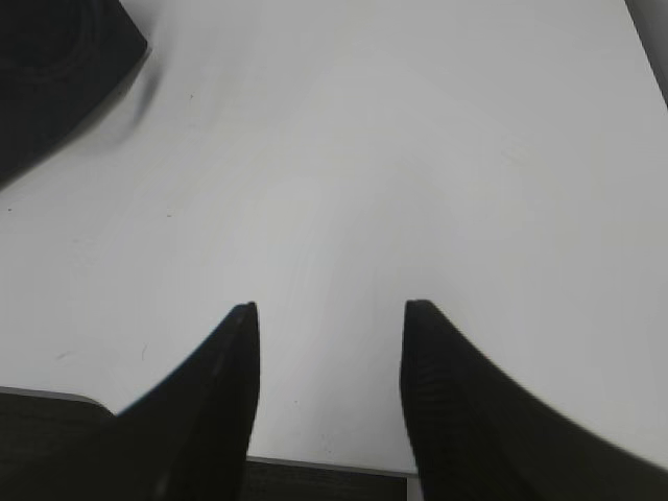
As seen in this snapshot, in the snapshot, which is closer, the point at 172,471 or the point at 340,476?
the point at 172,471

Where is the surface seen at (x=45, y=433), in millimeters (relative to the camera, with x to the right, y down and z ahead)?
(-170, 119, 302)

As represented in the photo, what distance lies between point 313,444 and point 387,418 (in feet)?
0.156

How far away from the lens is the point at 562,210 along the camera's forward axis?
410 mm

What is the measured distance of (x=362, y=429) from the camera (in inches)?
12.24

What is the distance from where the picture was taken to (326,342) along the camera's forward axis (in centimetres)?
34.1

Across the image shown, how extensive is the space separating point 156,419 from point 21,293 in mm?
337

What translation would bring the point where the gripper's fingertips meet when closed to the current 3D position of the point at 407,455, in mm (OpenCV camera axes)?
(43, 107, 182)

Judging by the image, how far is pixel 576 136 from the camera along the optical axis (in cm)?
45.7

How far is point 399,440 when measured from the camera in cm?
30.8

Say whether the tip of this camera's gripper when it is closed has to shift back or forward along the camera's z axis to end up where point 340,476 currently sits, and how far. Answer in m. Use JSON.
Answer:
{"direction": "forward", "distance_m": 0.178}

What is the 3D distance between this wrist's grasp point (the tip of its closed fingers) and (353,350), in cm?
22.4

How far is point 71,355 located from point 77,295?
43 millimetres

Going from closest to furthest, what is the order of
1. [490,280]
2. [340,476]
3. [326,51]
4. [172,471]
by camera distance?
1. [172,471]
2. [340,476]
3. [490,280]
4. [326,51]

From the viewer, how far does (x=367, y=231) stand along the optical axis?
15.43 inches

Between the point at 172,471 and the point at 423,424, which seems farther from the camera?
the point at 423,424

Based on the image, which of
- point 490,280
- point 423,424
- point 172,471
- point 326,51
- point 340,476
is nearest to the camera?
point 172,471

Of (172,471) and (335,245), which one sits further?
(335,245)

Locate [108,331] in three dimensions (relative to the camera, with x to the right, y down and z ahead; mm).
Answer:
(-150, 66, 339)

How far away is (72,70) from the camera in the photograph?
375 mm

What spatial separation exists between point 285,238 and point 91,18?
210 mm

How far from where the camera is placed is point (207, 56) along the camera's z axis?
0.500 m

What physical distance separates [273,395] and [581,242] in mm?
255

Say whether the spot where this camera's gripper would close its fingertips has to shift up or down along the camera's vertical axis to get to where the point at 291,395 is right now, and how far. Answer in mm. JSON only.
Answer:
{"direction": "down", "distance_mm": 77}

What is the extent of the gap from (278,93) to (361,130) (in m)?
0.089

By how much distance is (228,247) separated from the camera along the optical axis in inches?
14.93

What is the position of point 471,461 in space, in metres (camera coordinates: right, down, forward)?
(0.019, 0.032, 0.072)
